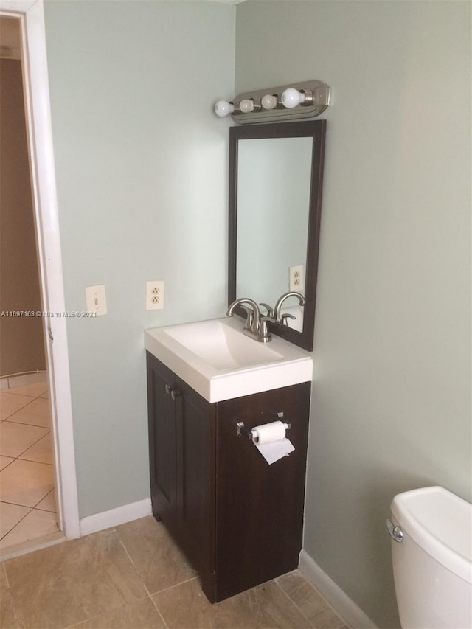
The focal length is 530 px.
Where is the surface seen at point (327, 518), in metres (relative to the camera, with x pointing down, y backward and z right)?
(0.76, -1.97, 0.34)

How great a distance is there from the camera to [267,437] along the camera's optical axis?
5.88 ft

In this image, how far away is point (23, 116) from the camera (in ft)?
11.0

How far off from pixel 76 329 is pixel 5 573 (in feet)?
3.35

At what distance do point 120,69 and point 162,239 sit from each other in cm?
66

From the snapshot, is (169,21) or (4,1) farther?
(169,21)

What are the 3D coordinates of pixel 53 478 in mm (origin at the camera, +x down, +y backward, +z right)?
(861, -2750, -955)

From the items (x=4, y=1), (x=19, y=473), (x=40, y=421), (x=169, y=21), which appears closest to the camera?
(x=4, y=1)

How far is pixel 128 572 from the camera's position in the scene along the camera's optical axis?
2.14 meters

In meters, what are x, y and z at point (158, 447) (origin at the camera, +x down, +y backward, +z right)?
(0.59, -2.33, -0.34)

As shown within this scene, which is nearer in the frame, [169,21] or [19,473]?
[169,21]

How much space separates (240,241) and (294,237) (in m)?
0.40

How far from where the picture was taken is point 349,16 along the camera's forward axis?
157cm

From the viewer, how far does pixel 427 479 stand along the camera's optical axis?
4.89 feet

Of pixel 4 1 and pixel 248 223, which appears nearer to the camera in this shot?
pixel 4 1

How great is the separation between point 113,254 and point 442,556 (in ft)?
5.12

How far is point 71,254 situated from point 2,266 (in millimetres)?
1707

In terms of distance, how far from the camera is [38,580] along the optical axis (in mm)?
2090

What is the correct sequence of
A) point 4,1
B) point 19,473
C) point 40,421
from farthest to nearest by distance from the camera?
1. point 40,421
2. point 19,473
3. point 4,1

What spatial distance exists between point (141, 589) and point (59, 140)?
174cm

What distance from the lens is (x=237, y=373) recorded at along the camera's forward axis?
178 centimetres

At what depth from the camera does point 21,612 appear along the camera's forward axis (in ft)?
6.36

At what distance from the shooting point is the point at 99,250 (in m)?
2.10
